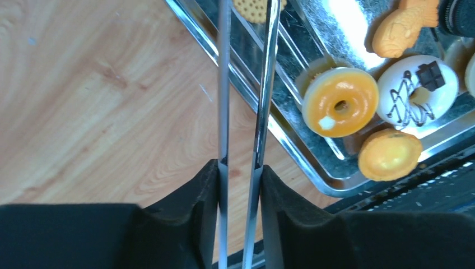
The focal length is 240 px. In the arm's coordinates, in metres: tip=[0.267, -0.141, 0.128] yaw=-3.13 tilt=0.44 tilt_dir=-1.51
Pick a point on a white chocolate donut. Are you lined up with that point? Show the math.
White chocolate donut: pixel (417, 95)
Spot straight below the gripper: (245, 107)
Gap right in the picture ≈ 0.160 m
Gap up in the picture ≈ 0.023 m
Picture right, in the arm's axes = (cos(yaw), sin(yaw)) = (cos(-3.13), sin(-3.13)) = (-1.000, -0.012)
Picture up, in the arm's axes = (-sin(yaw), cos(yaw)) = (0.012, -1.000)
Move = gap right × picture right + gap up × picture up = 0.160 × (-1.000, -0.012) + 0.023 × (0.012, -1.000) = (-0.160, -0.025) m
Goal = tip + move = (0.267, -0.141) + (-0.160, -0.025) = (0.107, -0.166) m
Distance to move = √((-0.160)² + (-0.025)²) = 0.162 m
Lined up (within 0.02 m)? 0.162 ≥ 0.02, so no
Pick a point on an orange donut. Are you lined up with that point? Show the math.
Orange donut: pixel (340, 102)
Spot straight below the gripper: (245, 107)
Gap right in the picture ≈ 0.090 m
Gap up in the picture ≈ 0.015 m
Picture right, in the arm's axes = (cos(yaw), sin(yaw)) = (cos(-3.13), sin(-3.13)) = (-1.000, -0.012)
Picture up, in the arm's axes = (-sin(yaw), cos(yaw)) = (0.012, -1.000)
Move = gap right × picture right + gap up × picture up = 0.090 × (-1.000, -0.012) + 0.015 × (0.012, -1.000) = (-0.090, -0.016) m
Goal = tip + move = (0.267, -0.141) + (-0.090, -0.016) = (0.177, -0.157) m
Distance to move = √((-0.090)² + (-0.016)²) = 0.091 m
Lined up (within 0.02 m)? 0.091 ≥ 0.02, so no
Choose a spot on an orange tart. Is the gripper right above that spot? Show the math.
Orange tart: pixel (390, 154)
Spot straight below the gripper: (245, 107)
Gap right in the picture ≈ 0.152 m
Gap up in the picture ≈ -0.039 m
Picture right, in the arm's axes = (cos(yaw), sin(yaw)) = (cos(-3.13), sin(-3.13)) = (-1.000, -0.012)
Picture up, in the arm's axes = (-sin(yaw), cos(yaw)) = (0.012, -1.000)
Move = gap right × picture right + gap up × picture up = 0.152 × (-1.000, -0.012) + (-0.039) × (0.012, -1.000) = (-0.152, 0.037) m
Goal = tip + move = (0.267, -0.141) + (-0.152, 0.037) = (0.115, -0.104) m
Distance to move = √((-0.152)² + 0.037²) = 0.156 m
Lined up (within 0.02 m)? 0.156 ≥ 0.02, so no
